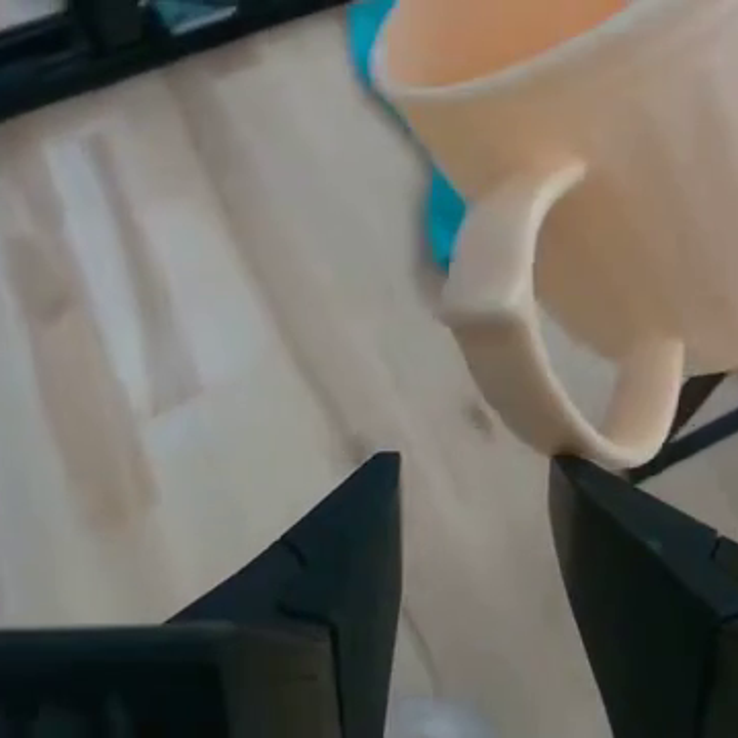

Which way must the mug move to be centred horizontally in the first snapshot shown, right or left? Left
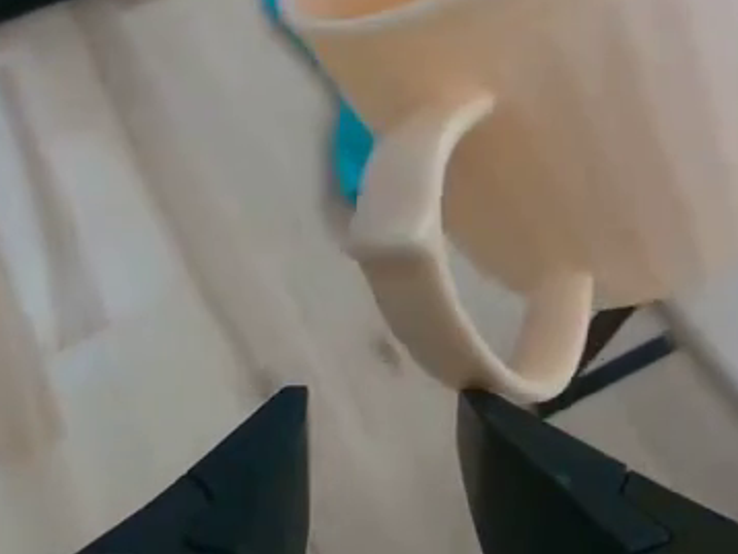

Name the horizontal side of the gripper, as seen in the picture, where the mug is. Right
